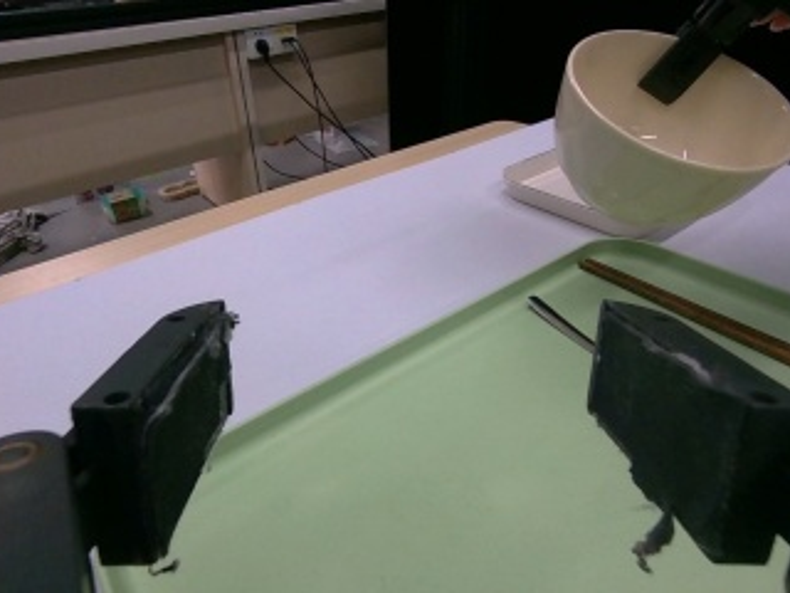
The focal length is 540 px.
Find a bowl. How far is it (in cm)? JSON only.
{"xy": [660, 161], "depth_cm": 26.2}
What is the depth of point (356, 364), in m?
0.291
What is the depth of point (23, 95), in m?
1.366
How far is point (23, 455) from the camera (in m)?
0.062
